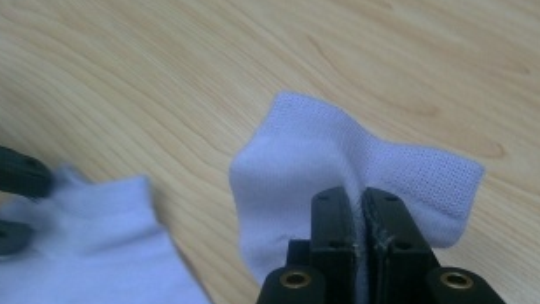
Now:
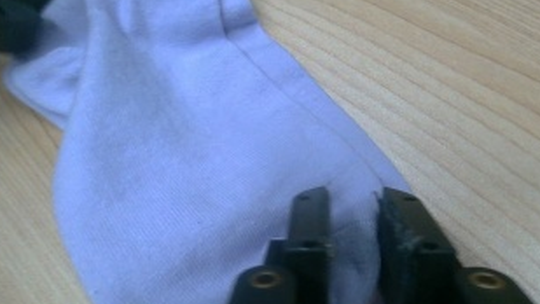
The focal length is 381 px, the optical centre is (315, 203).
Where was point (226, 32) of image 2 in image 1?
[139, 241]
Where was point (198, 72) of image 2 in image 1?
[111, 280]
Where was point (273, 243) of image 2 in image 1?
on the gripper
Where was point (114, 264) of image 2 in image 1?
out of view
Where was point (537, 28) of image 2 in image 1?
hidden
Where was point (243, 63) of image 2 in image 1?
[151, 271]
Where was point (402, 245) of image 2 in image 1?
on the gripper
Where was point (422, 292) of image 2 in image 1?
on the gripper
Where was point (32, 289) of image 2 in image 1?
out of view
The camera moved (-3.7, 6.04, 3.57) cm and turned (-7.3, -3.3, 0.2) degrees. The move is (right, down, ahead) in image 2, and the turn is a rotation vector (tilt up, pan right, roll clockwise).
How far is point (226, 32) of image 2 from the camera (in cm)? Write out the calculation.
Same point in image 1: (139, 241)
Lens distortion: small
Corrected for the turn = (139, 241) rotated by (7.3, 3.3, -0.2) degrees = (166, 193)
Disparity in y = 193 − 32 = 161 px
Pixels from centre = 193 − 203 = -10 px
Depth = (focal length × move down − pixels from centre × move ahead) ÷ disparity = (381 × 6.04 − (-10) × 3.57) ÷ 161 = (2301.24 − (-35.7)) ÷ 161 = 2336.94 ÷ 161 = 14.5 cm
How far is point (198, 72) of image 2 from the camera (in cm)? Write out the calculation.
Same point in image 1: (111, 280)
Lens distortion: small
Corrected for the turn = (111, 280) rotated by (7.3, 3.3, -0.2) degrees = (142, 230)
Disparity in y = 230 − 72 = 158 px
Pixels from centre = 230 − 203 = 27 px
Depth = (focal length × move down − pixels from centre × move ahead) ÷ disparity = (381 × 6.04 − 27 × 3.57) ÷ 158 = (2301.24 − 96.39) ÷ 158 = 2204.85 ÷ 158 = 14.0 cm
